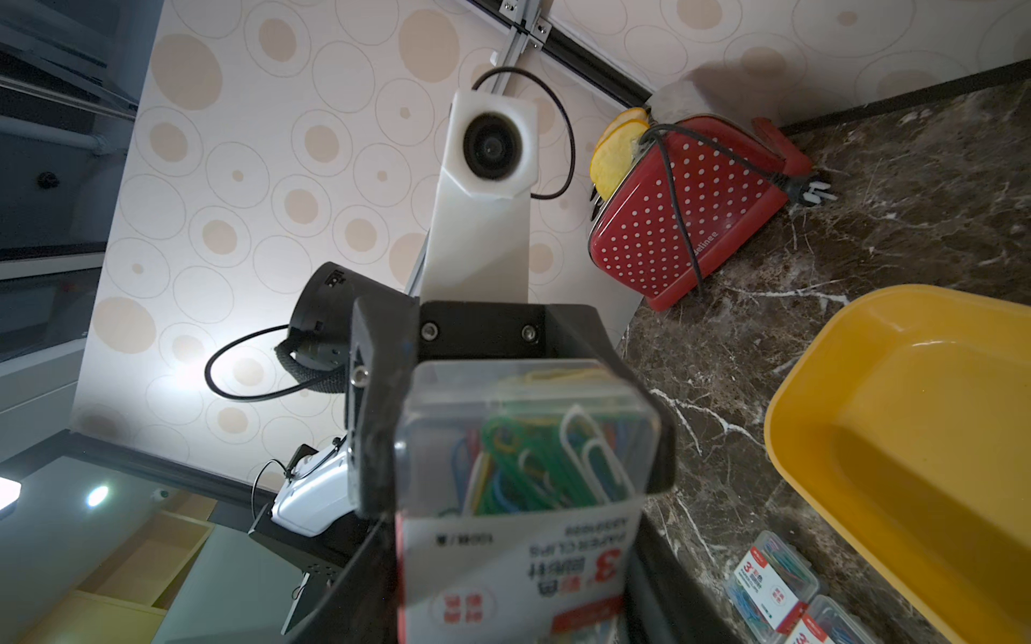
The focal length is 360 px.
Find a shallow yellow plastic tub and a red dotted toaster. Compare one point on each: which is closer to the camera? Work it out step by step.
Shallow yellow plastic tub: at (900, 412), depth ≈ 28.3 cm
Red dotted toaster: at (728, 199), depth ≈ 47.1 cm
Comparison: 28.3 < 47.1
Closer to the camera: shallow yellow plastic tub
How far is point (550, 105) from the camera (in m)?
0.68
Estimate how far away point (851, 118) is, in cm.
43.6
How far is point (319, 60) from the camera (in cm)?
61.6
